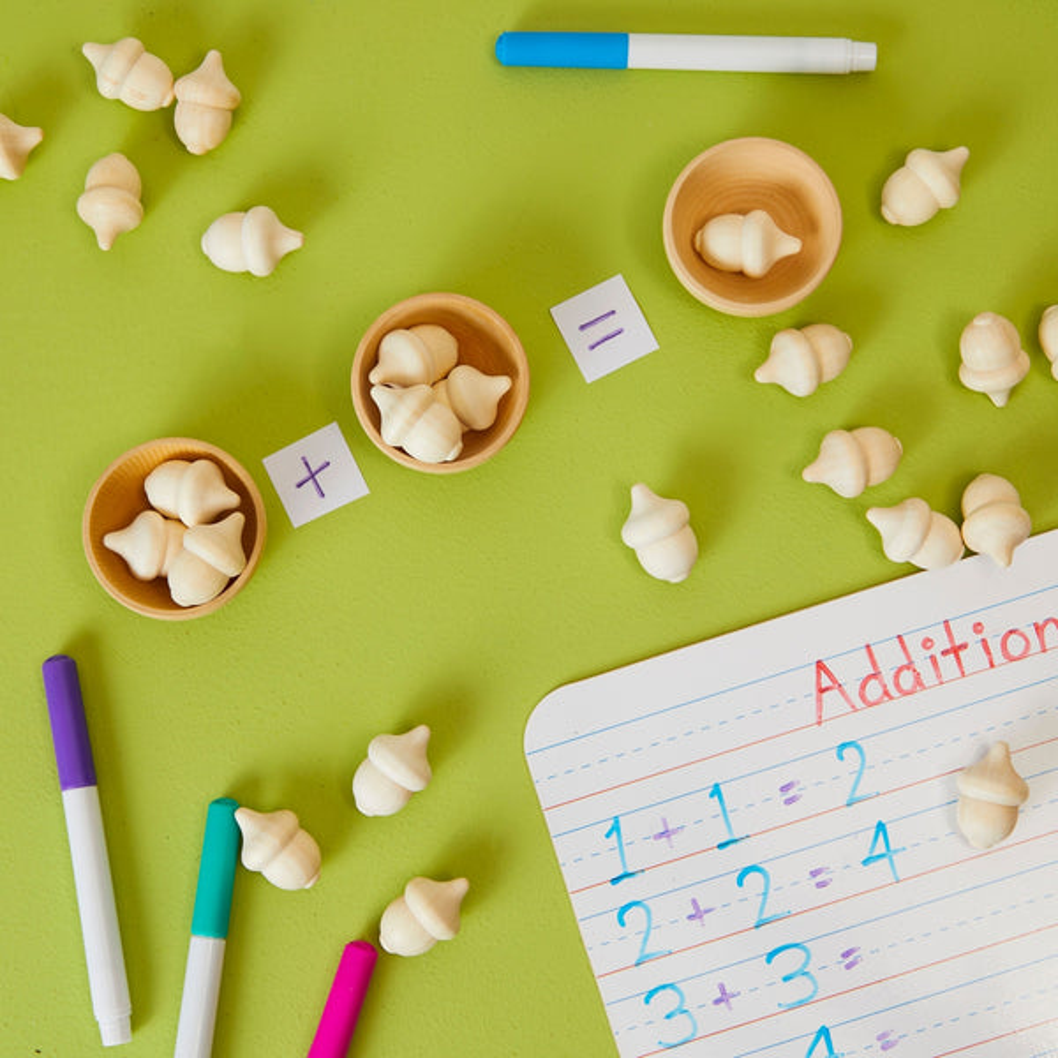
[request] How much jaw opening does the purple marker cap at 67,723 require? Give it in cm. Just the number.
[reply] 1.1
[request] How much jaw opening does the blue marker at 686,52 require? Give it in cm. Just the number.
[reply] 1.2
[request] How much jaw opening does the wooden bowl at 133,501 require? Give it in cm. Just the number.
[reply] 6.0
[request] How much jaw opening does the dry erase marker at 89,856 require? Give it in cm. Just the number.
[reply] 1.1
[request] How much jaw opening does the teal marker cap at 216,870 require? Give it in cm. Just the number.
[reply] 1.1
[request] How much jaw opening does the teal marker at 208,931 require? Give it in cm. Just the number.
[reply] 1.2
